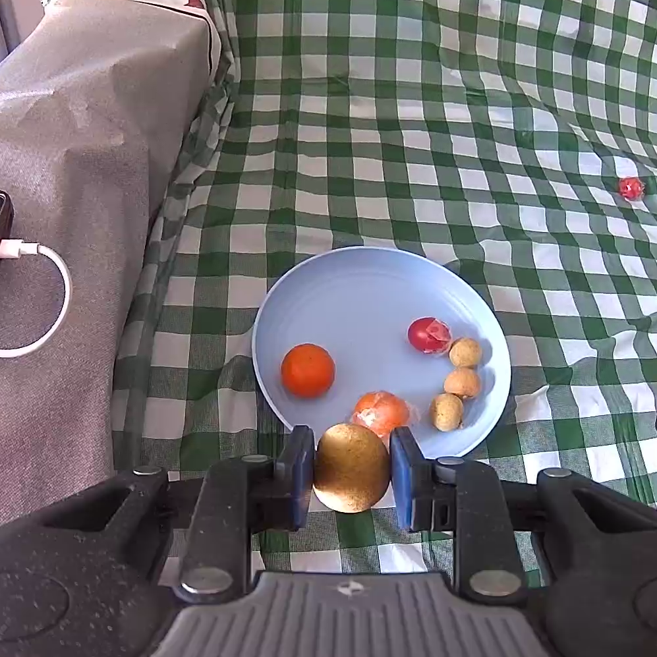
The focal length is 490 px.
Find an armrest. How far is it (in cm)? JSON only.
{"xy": [59, 142], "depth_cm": 26.0}
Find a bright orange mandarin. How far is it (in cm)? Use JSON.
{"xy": [307, 369], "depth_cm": 32.9}
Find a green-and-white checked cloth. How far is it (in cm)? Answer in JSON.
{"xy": [500, 76], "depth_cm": 56.5}
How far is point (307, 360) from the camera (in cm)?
33.1
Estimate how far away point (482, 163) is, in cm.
53.7
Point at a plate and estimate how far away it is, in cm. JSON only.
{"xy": [368, 288], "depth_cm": 40.0}
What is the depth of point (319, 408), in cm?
33.7
